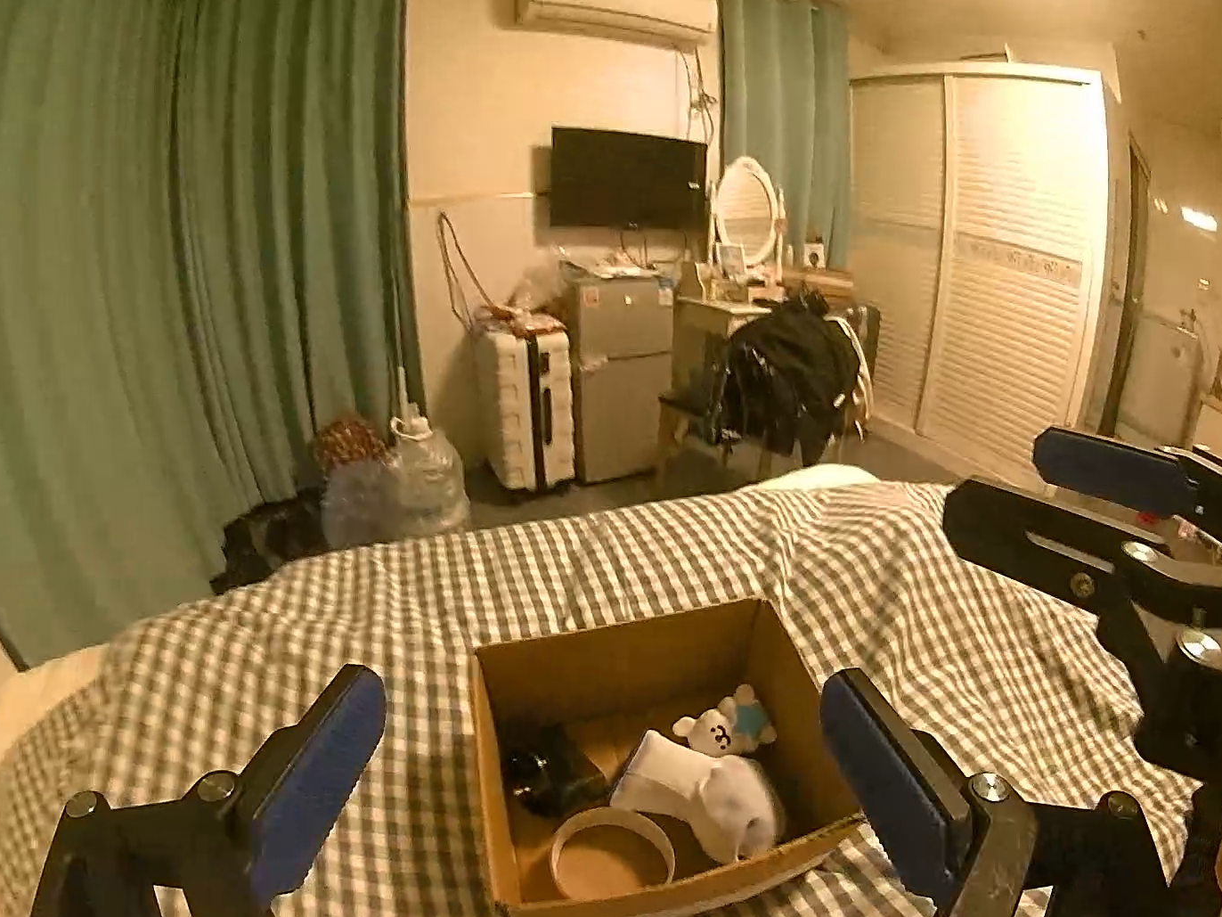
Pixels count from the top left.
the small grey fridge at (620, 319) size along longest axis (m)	0.78
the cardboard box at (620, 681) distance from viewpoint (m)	0.41
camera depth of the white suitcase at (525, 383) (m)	1.84
